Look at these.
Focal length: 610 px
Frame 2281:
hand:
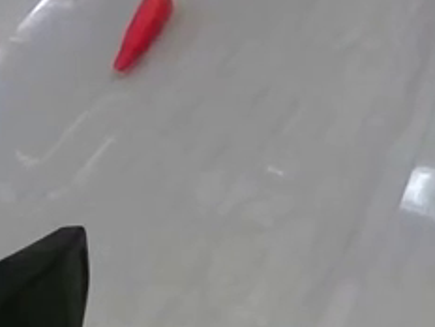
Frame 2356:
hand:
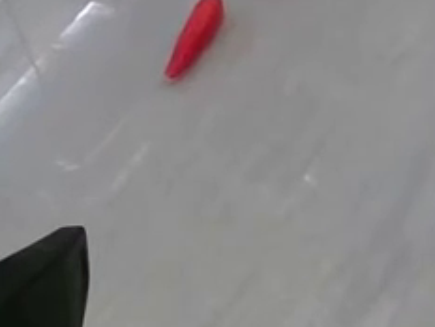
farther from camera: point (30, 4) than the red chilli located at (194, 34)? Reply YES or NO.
YES

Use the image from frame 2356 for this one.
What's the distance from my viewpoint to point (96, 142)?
It's about 310 mm away.

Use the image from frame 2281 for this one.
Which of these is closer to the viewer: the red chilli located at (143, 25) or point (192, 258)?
point (192, 258)

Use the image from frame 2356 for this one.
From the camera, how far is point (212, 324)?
Roughly 233 mm.

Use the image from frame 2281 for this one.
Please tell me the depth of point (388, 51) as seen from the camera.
290 mm from the camera.

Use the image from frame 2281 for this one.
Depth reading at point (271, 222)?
Roughly 248 mm.

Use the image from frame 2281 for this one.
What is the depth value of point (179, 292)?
About 238 mm from the camera.

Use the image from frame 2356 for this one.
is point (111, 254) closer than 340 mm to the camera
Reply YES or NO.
YES

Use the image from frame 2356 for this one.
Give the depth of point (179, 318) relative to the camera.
I'd estimate 238 mm.

